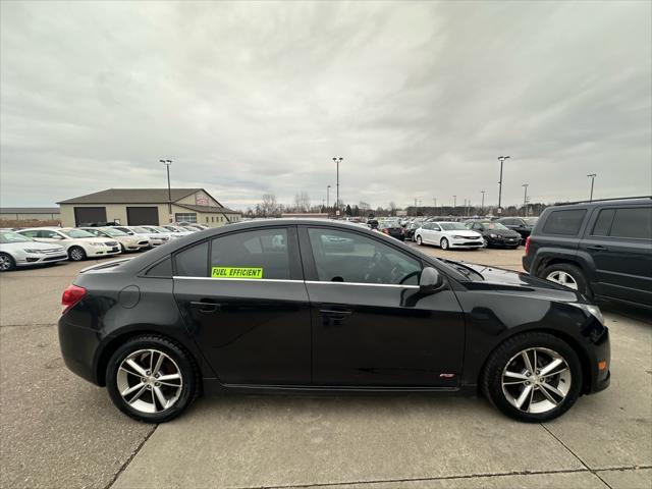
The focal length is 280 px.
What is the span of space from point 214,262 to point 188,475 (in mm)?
1453

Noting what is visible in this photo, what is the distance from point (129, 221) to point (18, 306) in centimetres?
4757

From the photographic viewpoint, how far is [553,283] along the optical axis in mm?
2604

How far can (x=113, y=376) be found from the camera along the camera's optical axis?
88.8 inches

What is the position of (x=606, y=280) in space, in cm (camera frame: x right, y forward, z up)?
(423, 422, -55)

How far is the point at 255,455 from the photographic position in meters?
1.97

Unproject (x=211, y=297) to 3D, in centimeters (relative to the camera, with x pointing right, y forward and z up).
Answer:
(-91, 222, -42)

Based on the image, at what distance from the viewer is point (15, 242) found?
9844mm

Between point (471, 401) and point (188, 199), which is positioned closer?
point (471, 401)

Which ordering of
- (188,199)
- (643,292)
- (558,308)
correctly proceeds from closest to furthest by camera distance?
(558,308) < (643,292) < (188,199)

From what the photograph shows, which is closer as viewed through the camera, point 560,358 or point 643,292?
point 560,358

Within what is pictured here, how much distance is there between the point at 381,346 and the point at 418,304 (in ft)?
1.46

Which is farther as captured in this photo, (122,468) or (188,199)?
(188,199)

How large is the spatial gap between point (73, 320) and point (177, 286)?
933 mm

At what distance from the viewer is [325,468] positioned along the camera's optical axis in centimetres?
187

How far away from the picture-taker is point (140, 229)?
18688mm

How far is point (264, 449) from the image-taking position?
79.5 inches

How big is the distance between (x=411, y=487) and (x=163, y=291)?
7.23 feet

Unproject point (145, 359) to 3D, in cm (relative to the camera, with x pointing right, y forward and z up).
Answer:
(-150, 232, -95)

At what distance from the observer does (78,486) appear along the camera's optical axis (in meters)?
1.74

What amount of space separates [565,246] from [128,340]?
6.27 meters

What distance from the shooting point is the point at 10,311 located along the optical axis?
16.4 feet

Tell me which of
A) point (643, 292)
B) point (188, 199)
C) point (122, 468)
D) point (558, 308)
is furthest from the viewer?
point (188, 199)
